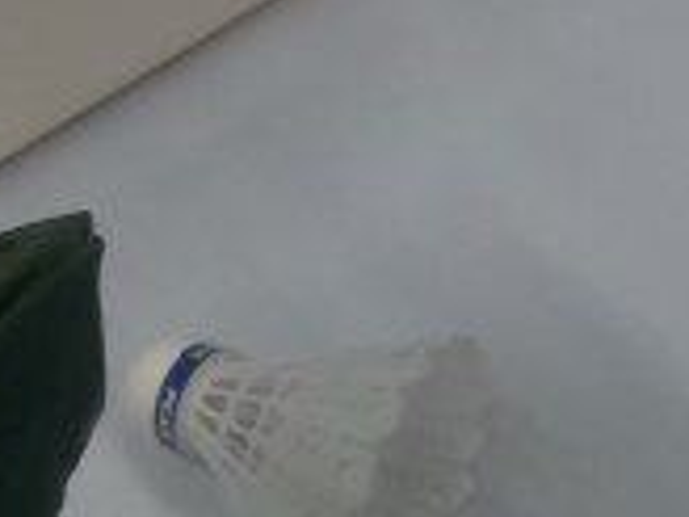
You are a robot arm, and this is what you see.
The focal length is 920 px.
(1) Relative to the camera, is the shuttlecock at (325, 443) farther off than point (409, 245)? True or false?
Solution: False
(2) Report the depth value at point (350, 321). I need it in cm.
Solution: Approximately 24.2 centimeters
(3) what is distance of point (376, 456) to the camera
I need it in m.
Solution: Approximately 0.166 meters
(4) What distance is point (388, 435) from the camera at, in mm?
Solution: Approximately 167 millimeters
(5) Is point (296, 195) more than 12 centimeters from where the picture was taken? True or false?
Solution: True
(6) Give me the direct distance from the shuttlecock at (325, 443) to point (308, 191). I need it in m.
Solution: Approximately 0.106 meters
